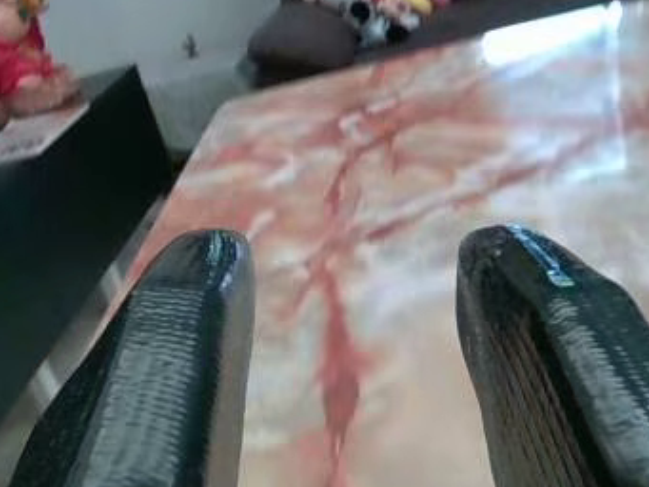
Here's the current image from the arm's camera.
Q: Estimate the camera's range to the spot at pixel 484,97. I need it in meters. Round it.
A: 0.62 meters
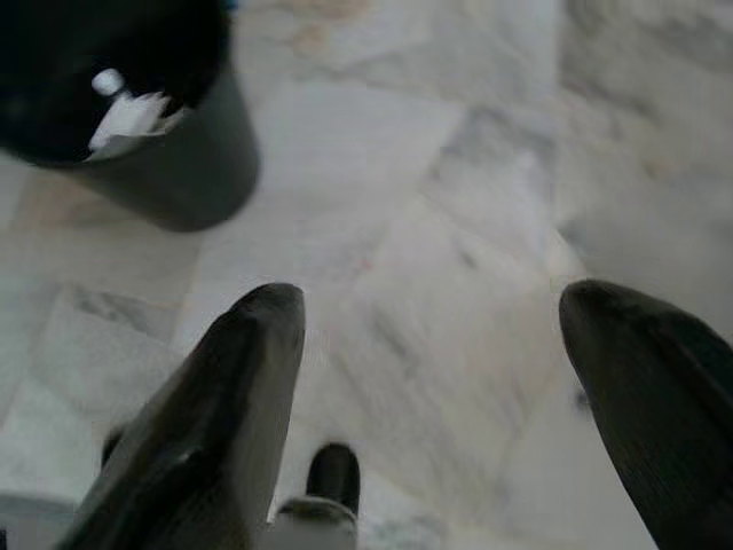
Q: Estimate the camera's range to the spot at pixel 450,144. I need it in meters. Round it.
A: 0.77 meters
